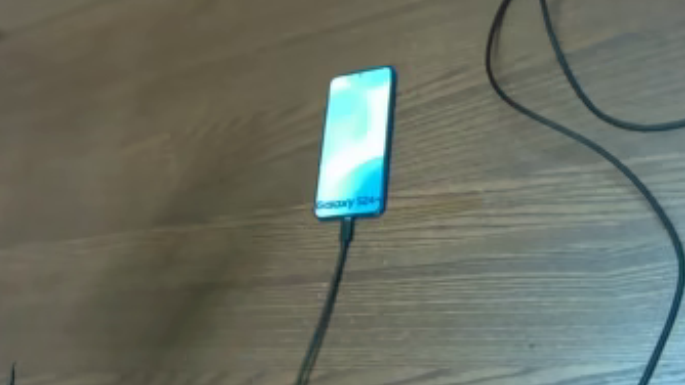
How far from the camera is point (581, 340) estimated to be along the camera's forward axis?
493 millimetres

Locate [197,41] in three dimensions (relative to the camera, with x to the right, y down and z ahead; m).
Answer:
(-0.182, -0.191, 0.860)

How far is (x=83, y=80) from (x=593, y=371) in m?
0.786

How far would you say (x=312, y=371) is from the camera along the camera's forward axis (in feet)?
1.976

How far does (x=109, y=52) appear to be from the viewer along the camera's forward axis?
95.1cm

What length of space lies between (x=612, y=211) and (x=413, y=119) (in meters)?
0.212

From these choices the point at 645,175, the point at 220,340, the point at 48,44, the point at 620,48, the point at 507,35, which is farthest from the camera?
the point at 48,44

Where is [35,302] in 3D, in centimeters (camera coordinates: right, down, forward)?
(-37.6, 13.5, 83.4)

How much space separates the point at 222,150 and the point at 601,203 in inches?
16.63

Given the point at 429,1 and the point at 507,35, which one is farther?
the point at 429,1

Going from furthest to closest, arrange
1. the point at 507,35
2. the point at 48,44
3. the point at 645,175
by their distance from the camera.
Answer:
the point at 48,44 → the point at 507,35 → the point at 645,175

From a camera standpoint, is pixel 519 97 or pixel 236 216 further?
pixel 236 216

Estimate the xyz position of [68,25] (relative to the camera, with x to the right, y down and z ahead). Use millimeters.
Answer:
(-414, -253, 1034)

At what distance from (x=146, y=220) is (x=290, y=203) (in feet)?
0.660

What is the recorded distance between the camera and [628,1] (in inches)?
22.61

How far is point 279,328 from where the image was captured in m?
0.636

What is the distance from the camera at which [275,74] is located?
2.511ft

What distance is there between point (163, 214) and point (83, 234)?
0.423ft

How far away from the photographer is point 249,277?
2.222 ft

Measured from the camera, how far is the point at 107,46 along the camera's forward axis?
95.8 centimetres

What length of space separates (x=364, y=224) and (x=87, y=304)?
366 mm

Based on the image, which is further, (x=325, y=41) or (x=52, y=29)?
(x=52, y=29)

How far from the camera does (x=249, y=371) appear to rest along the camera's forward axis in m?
0.636
